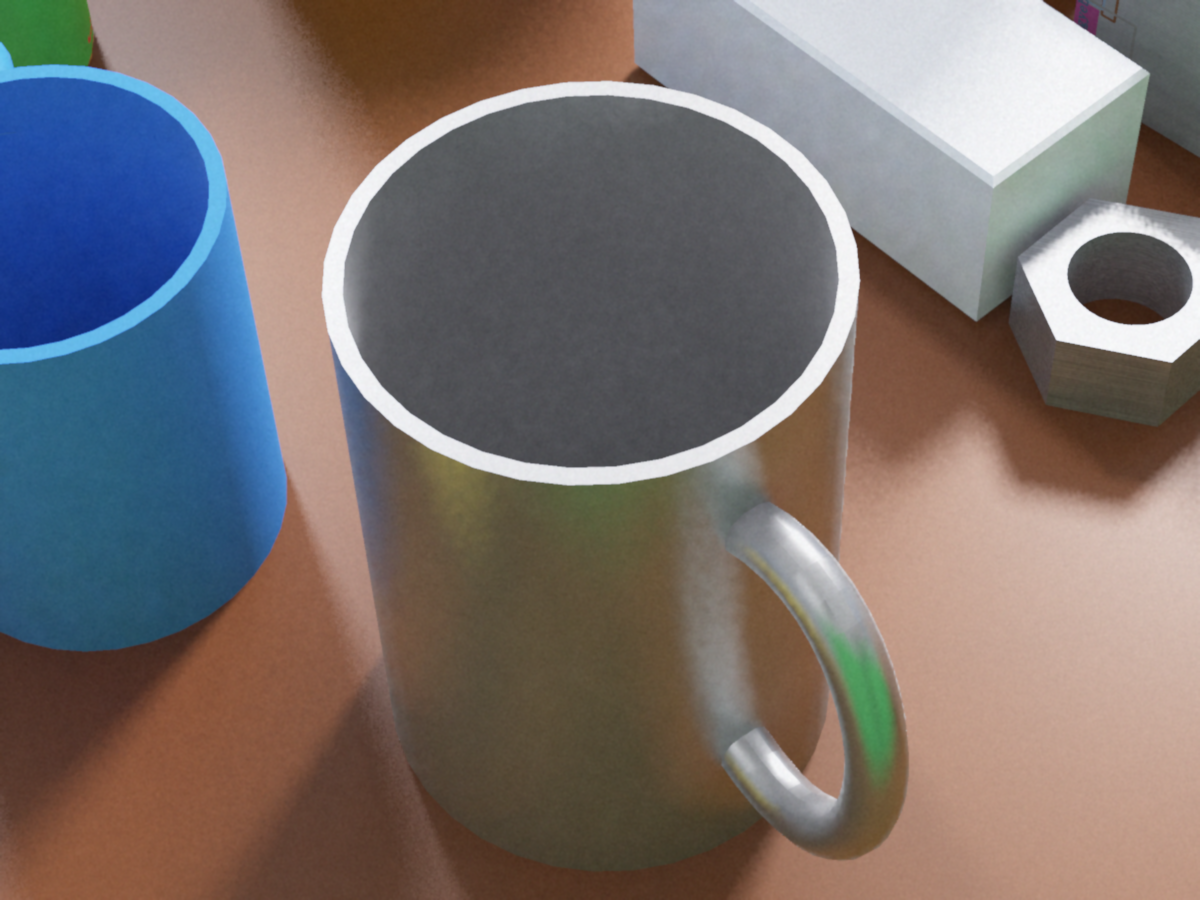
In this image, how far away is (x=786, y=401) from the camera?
39.0 cm

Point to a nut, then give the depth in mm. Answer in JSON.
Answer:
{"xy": [1099, 349], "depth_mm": 515}

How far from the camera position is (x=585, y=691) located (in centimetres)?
42.5

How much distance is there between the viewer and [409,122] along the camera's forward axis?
0.59 m

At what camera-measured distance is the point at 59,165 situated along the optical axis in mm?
494

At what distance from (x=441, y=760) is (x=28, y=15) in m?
0.20

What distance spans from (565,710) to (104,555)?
100mm

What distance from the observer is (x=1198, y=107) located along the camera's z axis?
0.56 metres

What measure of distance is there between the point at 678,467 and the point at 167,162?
145 millimetres

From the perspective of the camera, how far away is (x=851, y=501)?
51.9 cm

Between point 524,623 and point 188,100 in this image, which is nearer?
point 524,623

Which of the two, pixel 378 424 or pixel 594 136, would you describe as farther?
pixel 594 136

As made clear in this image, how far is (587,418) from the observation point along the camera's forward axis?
1.626 ft

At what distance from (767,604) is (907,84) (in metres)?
0.15

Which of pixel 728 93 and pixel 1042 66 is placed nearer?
pixel 1042 66

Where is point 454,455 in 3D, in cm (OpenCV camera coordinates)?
(-2.1, 0.1, 38.6)

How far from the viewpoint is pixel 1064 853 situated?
471 millimetres

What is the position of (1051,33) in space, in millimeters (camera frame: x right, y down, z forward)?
(91, -84, 537)
